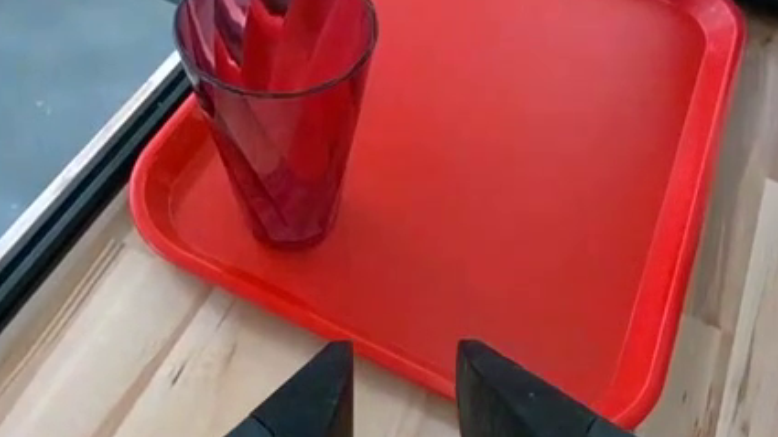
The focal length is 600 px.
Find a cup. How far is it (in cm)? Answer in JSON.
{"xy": [273, 17], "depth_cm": 30.1}
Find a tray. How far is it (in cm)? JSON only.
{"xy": [509, 242], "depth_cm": 40.3}
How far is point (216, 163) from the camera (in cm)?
41.7
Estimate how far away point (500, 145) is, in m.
0.443
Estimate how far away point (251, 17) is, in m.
0.297
